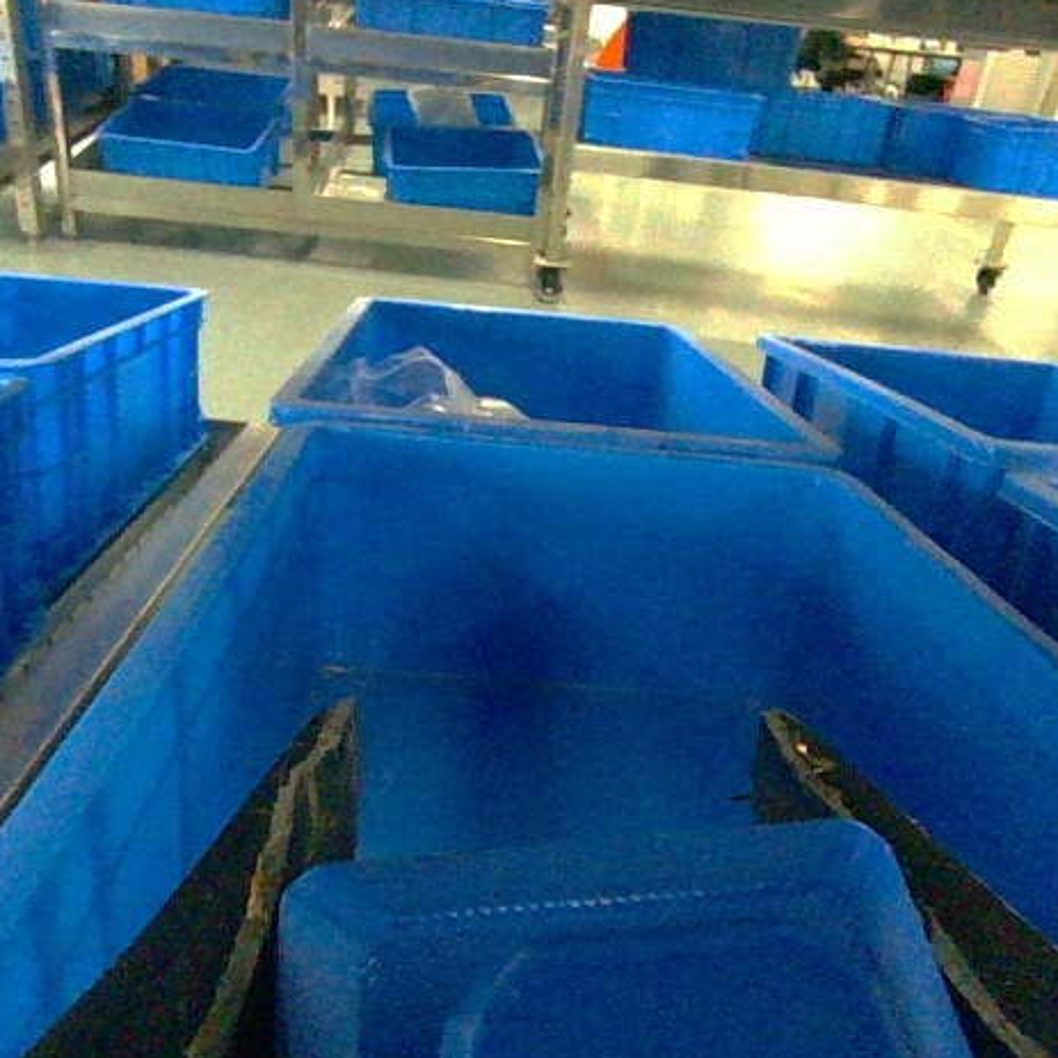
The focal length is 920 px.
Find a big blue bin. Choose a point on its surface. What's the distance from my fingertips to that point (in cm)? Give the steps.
Where the fingertips would meet: at (558, 755), depth ≈ 10.0 cm
Big blue bin: at (636, 364), depth ≈ 98.5 cm
Ahead = object depth − fingertip depth = 98.5 − 10.0 = 88.5 cm
Right of the fingertips ≈ 16.0 cm
Down from the fingertips ≈ -22.0 cm
Total distance = √(ahead² + right² + down²) = √(88.5² + 16.0² + (-22.0)²) = 92.6 cm
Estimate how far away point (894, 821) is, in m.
0.07
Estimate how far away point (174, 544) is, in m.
0.73
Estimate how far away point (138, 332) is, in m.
0.77
